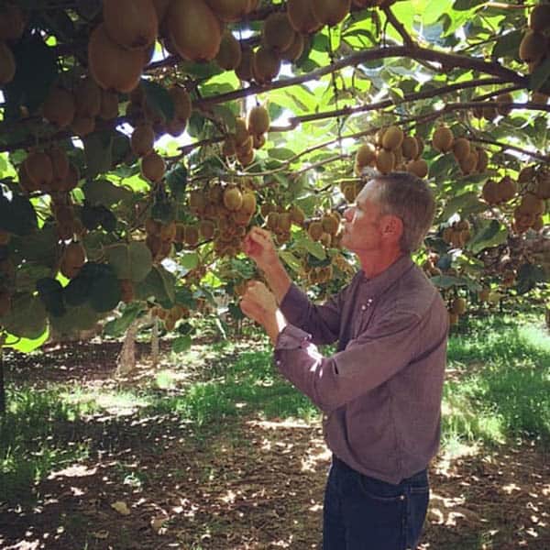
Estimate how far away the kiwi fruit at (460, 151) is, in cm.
173.8
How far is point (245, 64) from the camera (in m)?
1.034
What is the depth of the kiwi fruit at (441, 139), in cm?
176.3
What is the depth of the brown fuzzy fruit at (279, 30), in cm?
90.5
